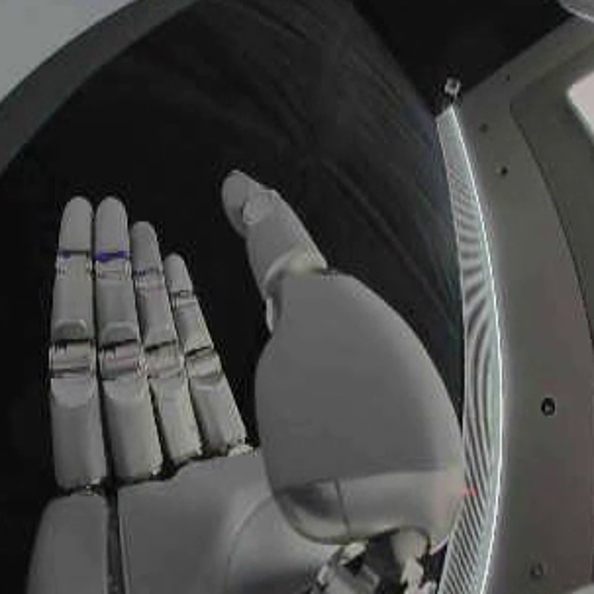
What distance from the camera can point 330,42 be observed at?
1469mm

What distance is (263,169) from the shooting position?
85.3 centimetres

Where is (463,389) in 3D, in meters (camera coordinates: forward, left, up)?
(1.449, -1.039, -0.440)

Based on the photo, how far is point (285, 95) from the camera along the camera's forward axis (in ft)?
3.349

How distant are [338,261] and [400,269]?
1.533 feet

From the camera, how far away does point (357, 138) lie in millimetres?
1311

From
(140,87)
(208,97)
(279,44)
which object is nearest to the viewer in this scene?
(140,87)

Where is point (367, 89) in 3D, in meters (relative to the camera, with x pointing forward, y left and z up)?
(1.607, -0.524, 1.134)

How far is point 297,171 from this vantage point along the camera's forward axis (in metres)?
0.952

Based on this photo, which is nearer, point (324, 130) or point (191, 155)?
point (191, 155)

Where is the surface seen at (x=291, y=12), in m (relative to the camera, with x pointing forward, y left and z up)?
(1.273, -0.026, 1.387)

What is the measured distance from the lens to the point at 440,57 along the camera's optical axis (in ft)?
8.015

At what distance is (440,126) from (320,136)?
8.675 feet

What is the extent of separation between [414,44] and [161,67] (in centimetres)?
309.1

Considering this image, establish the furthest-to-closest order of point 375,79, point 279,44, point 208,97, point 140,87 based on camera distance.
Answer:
1. point 375,79
2. point 279,44
3. point 208,97
4. point 140,87

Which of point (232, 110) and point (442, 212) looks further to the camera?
point (442, 212)

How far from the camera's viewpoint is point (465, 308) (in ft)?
5.751

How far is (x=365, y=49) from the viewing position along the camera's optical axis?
1.871m

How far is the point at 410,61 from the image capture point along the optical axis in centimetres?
261.6

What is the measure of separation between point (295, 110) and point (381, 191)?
0.562m

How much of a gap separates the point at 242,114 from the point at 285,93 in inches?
11.63

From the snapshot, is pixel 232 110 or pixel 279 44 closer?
pixel 232 110

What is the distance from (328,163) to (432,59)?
2739 mm
